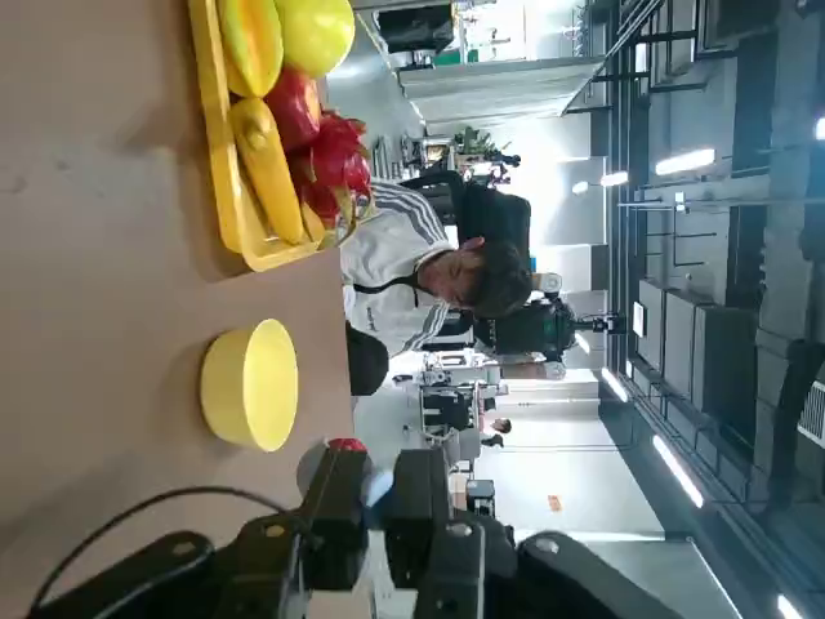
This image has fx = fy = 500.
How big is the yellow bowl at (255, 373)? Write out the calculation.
Real size ≈ 9.8 cm
Edge pixels: (248, 329), (248, 445)
Apparent size = 445 − 329 = 116 px
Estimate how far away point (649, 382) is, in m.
6.37
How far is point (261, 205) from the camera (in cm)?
54.0
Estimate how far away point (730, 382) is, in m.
5.23
